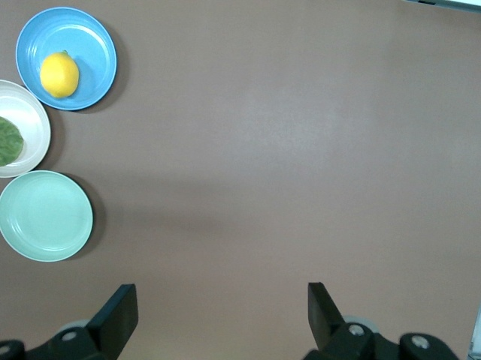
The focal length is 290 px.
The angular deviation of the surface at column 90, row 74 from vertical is 89°.
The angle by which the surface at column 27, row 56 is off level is 23°.
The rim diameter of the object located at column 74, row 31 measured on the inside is 7.4 in.
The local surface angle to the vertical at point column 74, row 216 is 89°.
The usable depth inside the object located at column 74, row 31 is 0.5 in.
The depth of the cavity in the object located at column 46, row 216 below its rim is 0.6 in.
